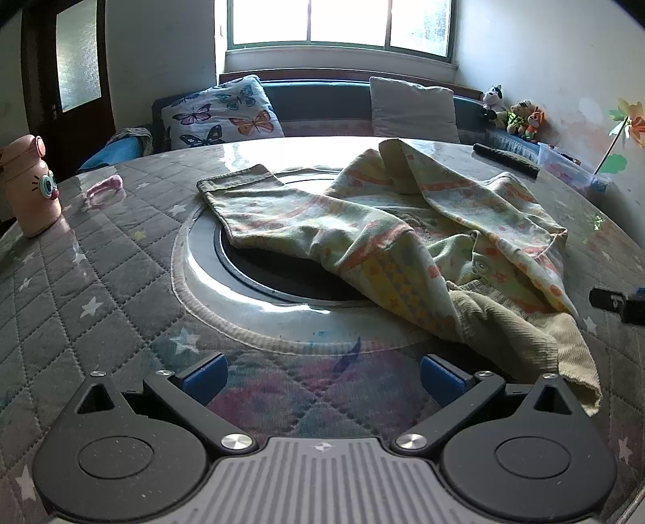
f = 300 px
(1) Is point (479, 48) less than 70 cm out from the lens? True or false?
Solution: False.
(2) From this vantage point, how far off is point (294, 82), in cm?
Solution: Around 157.9 cm.
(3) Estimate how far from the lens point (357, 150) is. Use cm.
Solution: Around 50.7 cm.
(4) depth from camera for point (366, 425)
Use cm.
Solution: Around 14.9 cm.
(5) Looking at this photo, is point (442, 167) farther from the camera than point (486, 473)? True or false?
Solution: True.
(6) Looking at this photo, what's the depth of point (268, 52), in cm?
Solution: Around 188.3 cm.
